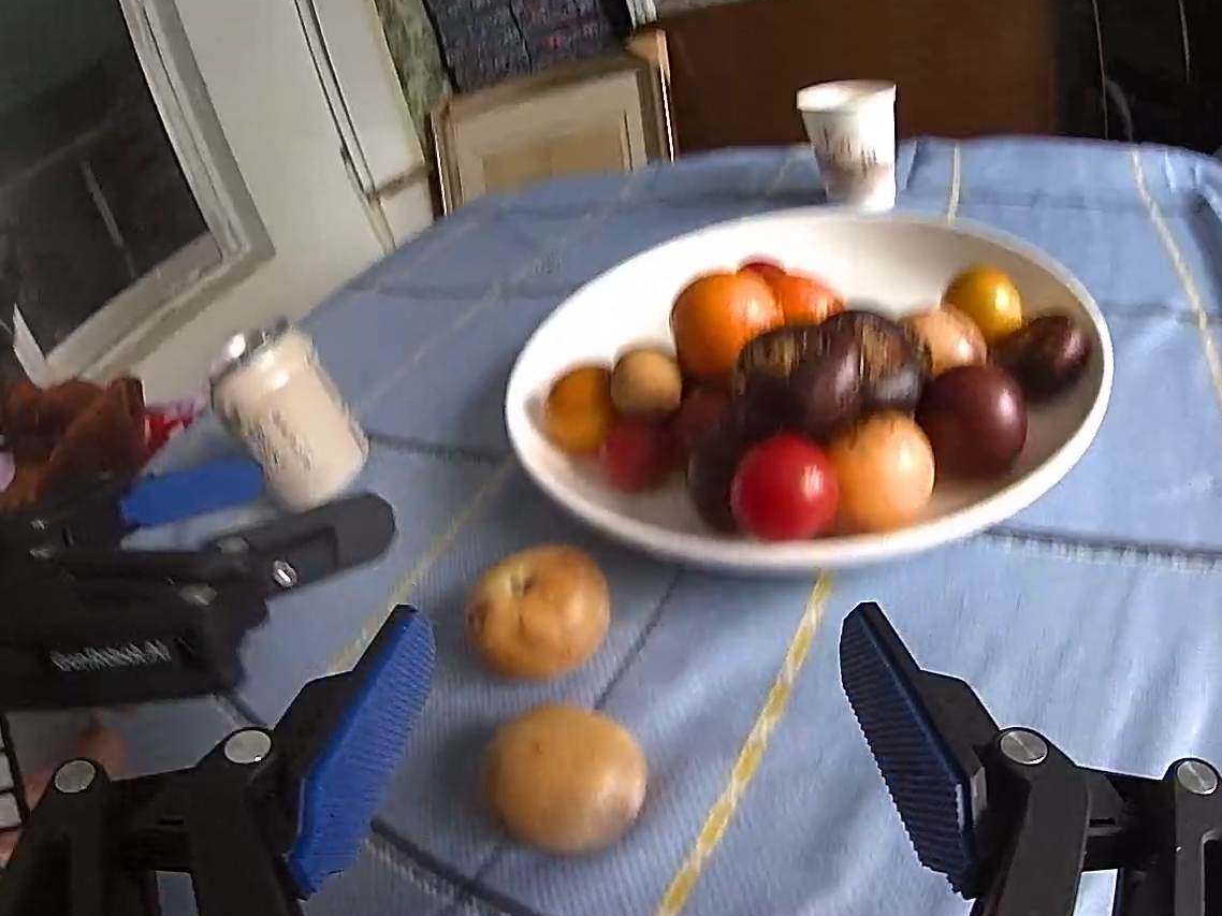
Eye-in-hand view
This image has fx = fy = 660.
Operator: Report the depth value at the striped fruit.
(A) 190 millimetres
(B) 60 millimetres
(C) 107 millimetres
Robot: A
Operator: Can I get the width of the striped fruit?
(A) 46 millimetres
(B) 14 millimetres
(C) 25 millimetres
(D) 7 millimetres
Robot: A
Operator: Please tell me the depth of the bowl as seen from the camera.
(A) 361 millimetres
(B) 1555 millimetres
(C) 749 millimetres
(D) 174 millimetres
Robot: D
